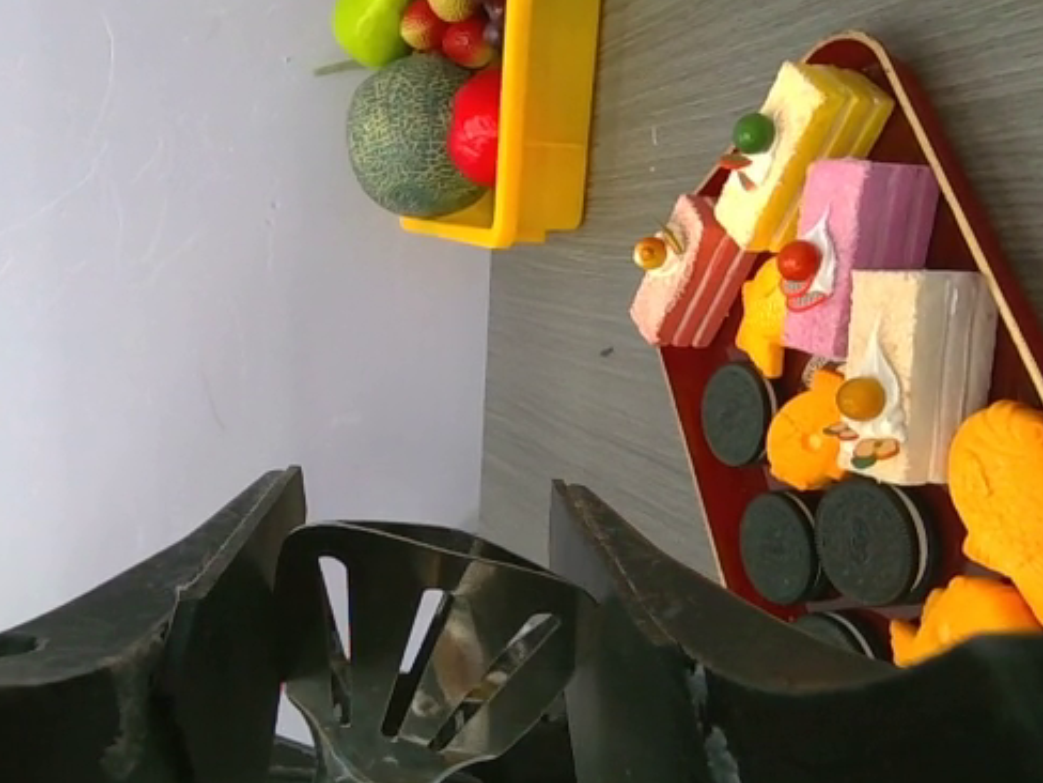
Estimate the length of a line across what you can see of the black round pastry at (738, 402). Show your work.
Physical span ≈ 4.3 cm
Edges: (738, 364), (738, 465)
Span in pixels = 465 − 364 = 101 px
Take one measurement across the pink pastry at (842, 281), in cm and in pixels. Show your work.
Physical span ≈ 6.4 cm
Edges: (818, 356), (883, 163)
Span in pixels = √((883 − 818)² + (356 − 163)²) = 204 px
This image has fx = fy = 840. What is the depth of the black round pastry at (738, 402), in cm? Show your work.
Depth = focal length × physical span / span in pixels = 840 × 4.3 / 101 = 35.8 cm
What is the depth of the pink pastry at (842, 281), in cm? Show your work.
Depth = focal length × physical span / span in pixels = 840 × 6.4 / 204 = 26.4 cm
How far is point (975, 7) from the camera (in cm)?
26.4
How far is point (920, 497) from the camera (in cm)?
28.0
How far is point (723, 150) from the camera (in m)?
0.39
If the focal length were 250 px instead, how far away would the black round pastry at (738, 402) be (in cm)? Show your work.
Depth = focal length × physical span / span in pixels = 250 × 4.3 / 101 = 10.6 cm
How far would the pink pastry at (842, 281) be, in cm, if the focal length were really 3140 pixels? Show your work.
Depth = focal length × physical span / span in pixels = 3140 × 6.4 / 204 = 98.5 cm
